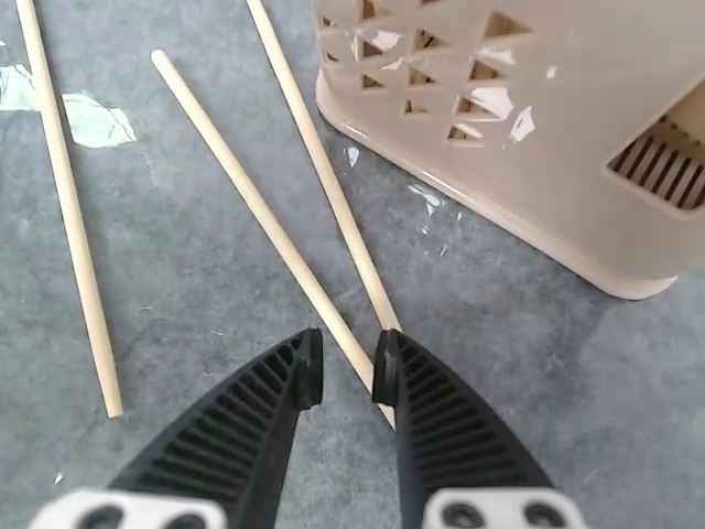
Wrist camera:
Need the closer of point column 116, row 99 and point column 574, row 451 to the camera.
point column 574, row 451
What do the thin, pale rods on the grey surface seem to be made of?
Light-coloured wood
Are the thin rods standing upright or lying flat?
The rods are lying flat on the grey surface.
Straight-line distance, point column 13, row 498 to point column 116, row 99, in cm?
14.0
What depth would a depth sensor at the camera report for point column 389, row 267, in cm?
17.3
Compare the depth of the basket at column 529, row 144 and point column 13, row 498. Which is farther?
point column 13, row 498
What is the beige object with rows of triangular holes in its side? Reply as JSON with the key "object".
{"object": "basket"}
